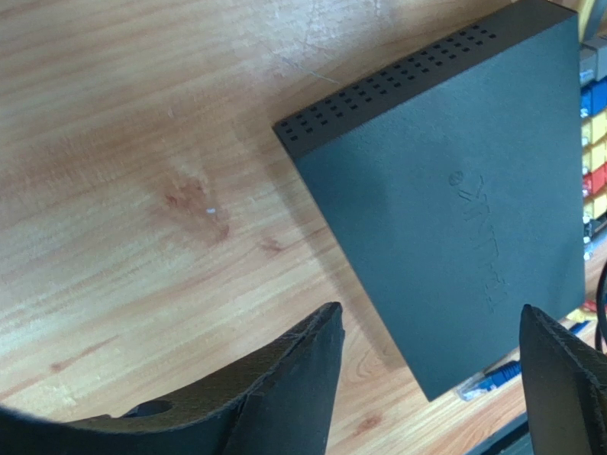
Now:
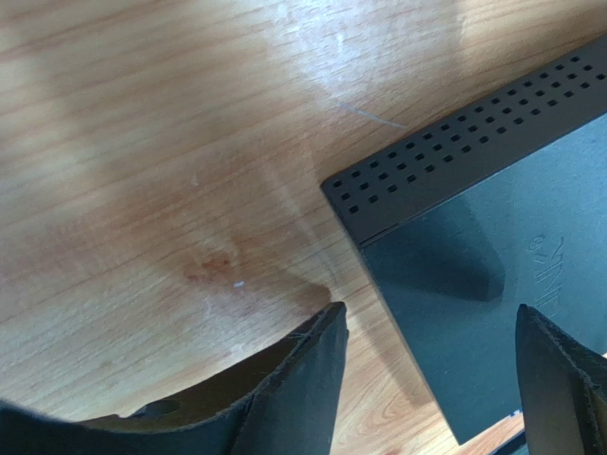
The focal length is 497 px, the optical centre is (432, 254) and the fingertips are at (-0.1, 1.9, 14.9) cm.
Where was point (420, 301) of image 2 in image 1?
[370, 244]
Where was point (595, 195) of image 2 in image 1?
[503, 136]
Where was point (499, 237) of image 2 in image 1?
[419, 168]
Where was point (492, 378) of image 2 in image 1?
[454, 335]
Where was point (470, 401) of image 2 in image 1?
[436, 360]
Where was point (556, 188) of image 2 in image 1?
[463, 125]
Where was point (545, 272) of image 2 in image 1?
[473, 211]
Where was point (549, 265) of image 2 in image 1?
[475, 204]
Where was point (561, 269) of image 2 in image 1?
[489, 211]
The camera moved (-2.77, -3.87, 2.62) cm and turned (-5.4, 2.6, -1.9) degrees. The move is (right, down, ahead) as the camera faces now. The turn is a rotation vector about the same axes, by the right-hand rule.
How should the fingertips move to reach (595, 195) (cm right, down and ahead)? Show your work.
Match in image 1: (503, 136)
Lens distortion: small
Without the rotation = (503, 136) rotated by (5.4, -2.6, 1.9) degrees = (486, 88)
Parallax in x = 486 - 595 = -109 px
Pixels from centre = 486 - 432 = 54 px
Depth = (focal length * move right - pixels from centre * move ahead) / parallax = (497 * (-2.77) - 54 * 2.62) / (-109) = (-1376.69 - 141.48) / (-109) = -1518.17 / (-109) = 13.9 cm
Right of the camera = (x - centre x) * depth / focal length = (595 - 432) * 13.9 / 497 = 4.6 cm
Down from the camera = (y - centre y) * depth / focal length = (195 - 254) * 13.9 / 497 = -1.7 cm
Offset = (right, down, depth) - fingertips = (4.6, -1.7, 13.9) - (-0.1, 1.9, 14.9) = (4.7, -3.6, -1.0) cm
Between the fingers? no
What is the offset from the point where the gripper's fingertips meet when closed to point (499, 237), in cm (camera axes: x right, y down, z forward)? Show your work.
Match in image 1: (419, 168)
Lens distortion: small
Without the rotation = (419, 168) rotated by (5.4, -2.6, 1.9) degrees = (400, 118)
Parallax in y = 118 - 237 = -119 px
Pixels from centre = 118 - 254 = -136 px
Depth = (focal length * move down - pixels from centre * move ahead) / parallax = (497 * (-3.87) - (-136) * 2.62) / (-119) = (-1923.39 - (-356.32)) / (-119) = -1567.07 / (-119) = 13.2 cm
Right of the camera = (x - centre x) * depth / focal length = (499 - 432) * 13.2 / 497 = 1.8 cm
Down from the camera = (y - centre y) * depth / focal length = (237 - 254) * 13.2 / 497 = -0.5 cm
Offset = (right, down, depth) - fingertips = (1.8, -0.5, 13.2) - (-0.1, 1.9, 14.9) = (1.9, -2.4, -1.7) cm
Between the fingers? no
